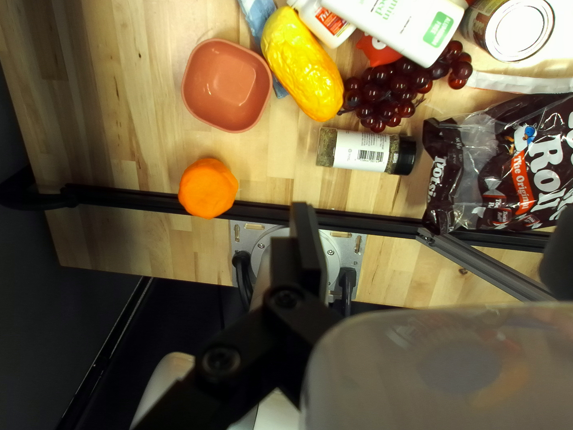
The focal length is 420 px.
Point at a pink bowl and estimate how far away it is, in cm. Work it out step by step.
Location: (228, 78)
Opposite edges: (185, 69), (267, 102)
Span in pixels = sqrt((267 - 185)^2 + (102 - 69)^2) = 88 px
Actual span: about 9.6 cm
Distance = focal length * actual span / span in pixels = 420 * 9.6 / 88 = 45.8 cm
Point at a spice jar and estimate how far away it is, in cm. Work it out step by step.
Location: (350, 149)
Opposite edges: (318, 145), (415, 156)
Span in pixels = sqrt((415 - 318)^2 + (156 - 145)^2) = 98 px
Actual span: about 10.6 cm
Distance = focal length * actual span / span in pixels = 420 * 10.6 / 98 = 45.4 cm
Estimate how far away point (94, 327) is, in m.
0.862
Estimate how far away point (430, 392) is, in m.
0.064
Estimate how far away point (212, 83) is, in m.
0.480
